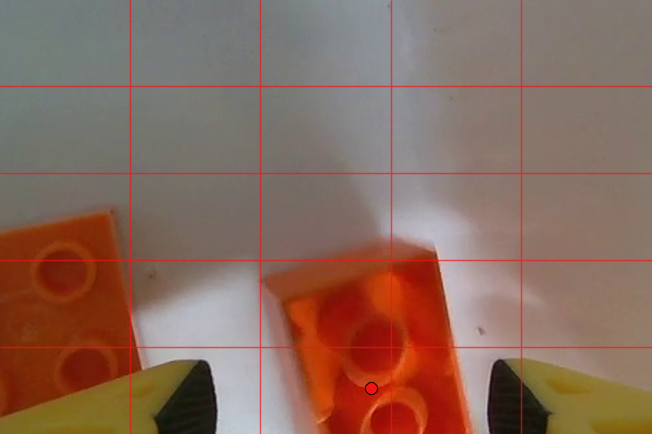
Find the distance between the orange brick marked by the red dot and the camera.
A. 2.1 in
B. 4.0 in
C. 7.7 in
B. 4.0 in
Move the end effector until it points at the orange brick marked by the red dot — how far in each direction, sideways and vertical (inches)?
0.1 in to the right and 0.3 in down.
